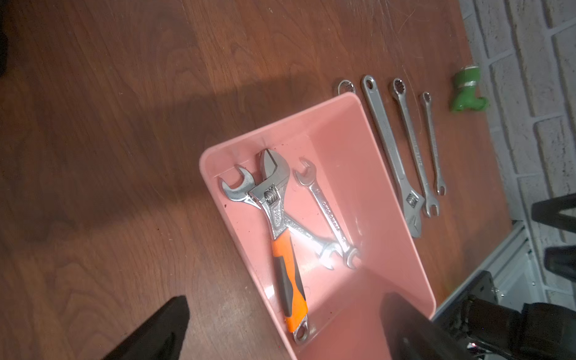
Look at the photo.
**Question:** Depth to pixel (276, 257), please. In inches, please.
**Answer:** 8.8 inches

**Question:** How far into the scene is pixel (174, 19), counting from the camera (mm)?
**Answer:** 210 millimeters

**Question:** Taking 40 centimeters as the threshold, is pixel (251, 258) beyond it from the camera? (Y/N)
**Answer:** N

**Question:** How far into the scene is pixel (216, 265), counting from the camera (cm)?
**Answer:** 20.9 centimeters

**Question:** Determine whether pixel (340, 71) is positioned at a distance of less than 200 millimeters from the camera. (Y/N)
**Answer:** N

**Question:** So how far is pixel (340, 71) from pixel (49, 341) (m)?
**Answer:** 0.394 meters

